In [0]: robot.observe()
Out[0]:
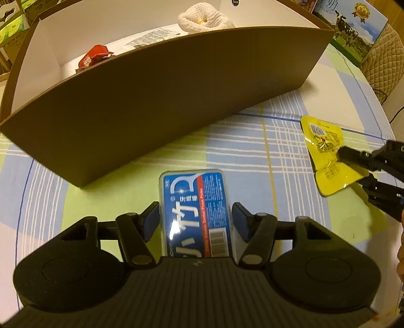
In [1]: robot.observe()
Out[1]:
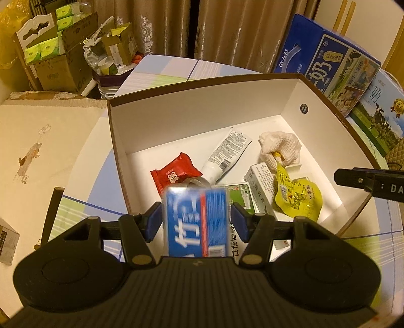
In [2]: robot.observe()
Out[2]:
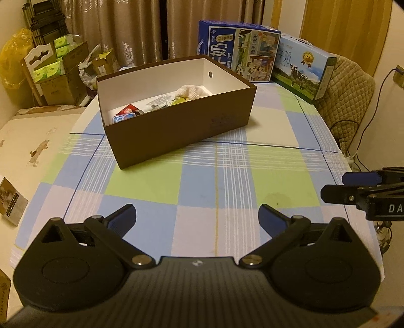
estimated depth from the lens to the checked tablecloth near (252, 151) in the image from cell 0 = 20.1 cm
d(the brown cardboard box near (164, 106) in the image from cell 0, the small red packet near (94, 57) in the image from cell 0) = 16.5 cm
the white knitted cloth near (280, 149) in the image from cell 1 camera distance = 28.0 cm
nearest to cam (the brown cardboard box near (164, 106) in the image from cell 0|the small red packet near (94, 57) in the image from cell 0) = The brown cardboard box
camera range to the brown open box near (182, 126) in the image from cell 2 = 37.7 cm
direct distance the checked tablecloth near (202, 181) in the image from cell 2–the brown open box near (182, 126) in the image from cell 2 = 11.9 cm
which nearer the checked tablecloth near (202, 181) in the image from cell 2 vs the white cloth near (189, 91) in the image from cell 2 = The checked tablecloth
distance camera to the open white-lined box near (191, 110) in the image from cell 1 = 27.5 cm
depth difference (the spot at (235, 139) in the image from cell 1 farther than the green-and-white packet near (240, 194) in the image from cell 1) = 8.3 cm
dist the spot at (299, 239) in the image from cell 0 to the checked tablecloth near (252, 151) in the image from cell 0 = 14.1 cm
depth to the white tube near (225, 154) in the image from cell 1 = 30.0 cm
